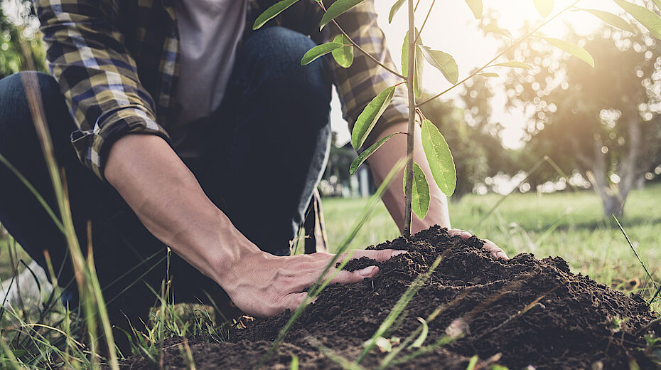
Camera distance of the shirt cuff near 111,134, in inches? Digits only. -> 26.1
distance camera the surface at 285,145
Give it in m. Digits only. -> 0.900
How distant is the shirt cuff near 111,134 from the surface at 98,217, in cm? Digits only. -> 25.7
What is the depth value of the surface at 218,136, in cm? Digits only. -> 96.1
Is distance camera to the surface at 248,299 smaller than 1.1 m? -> Yep
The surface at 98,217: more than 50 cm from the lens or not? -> Yep
